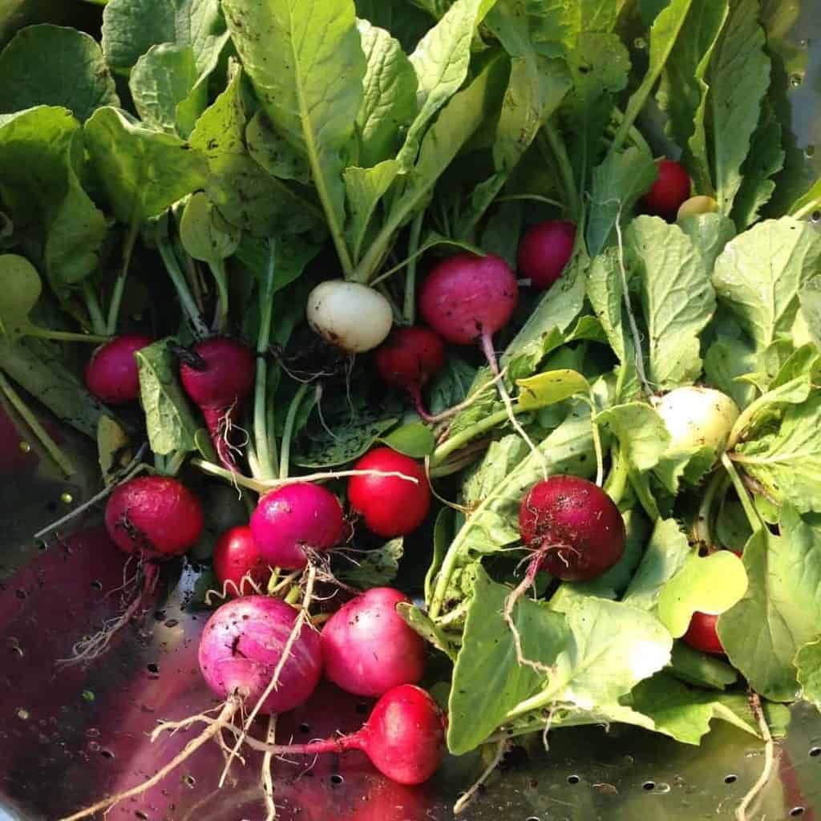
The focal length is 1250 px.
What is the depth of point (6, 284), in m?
0.411
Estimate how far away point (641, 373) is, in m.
0.434
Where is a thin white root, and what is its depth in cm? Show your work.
Position in the image: (278, 668)
Edges: (220, 786), (314, 568)
Apparent size = √((314 - 220)² + (786 - 568)²) = 237 px
Real size ≈ 7.5 cm
Distance = focal length · real size / apparent size = 1250 · 7.5 / 237 = 39.6 cm
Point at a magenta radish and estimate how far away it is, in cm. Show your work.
Position in the image: (391, 737)
Edges: (260, 748), (444, 728)
Apparent size = √((444 - 260)² + (748 - 728)²) = 185 px
Real size ≈ 5.9 cm
Distance = focal length · real size / apparent size = 1250 · 5.9 / 185 = 39.9 cm
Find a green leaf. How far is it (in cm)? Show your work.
Position in the image: (499, 661)
Edges: (457, 754), (524, 600)
Apparent size = √((524 - 457)² + (754 - 600)²) = 168 px
Real size ≈ 5.0 cm
Distance = focal length · real size / apparent size = 1250 · 5.0 / 168 = 37.2 cm
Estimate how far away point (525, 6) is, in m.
0.426
